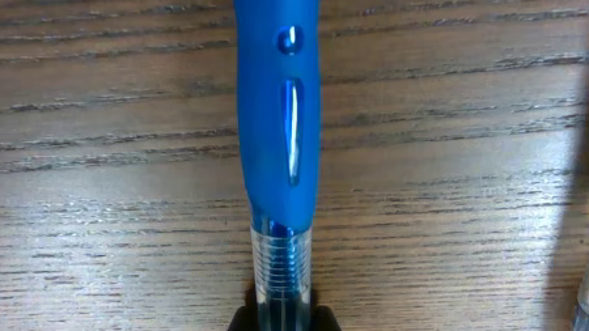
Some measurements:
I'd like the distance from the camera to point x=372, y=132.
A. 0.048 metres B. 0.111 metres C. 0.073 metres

C.

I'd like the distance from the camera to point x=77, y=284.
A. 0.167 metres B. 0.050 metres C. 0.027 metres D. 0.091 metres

D.

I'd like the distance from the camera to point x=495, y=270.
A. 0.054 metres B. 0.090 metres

B.

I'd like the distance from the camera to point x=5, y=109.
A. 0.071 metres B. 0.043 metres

A.

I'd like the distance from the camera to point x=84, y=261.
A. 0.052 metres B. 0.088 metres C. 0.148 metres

B.

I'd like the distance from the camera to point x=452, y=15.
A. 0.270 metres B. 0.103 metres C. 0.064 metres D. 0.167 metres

C.

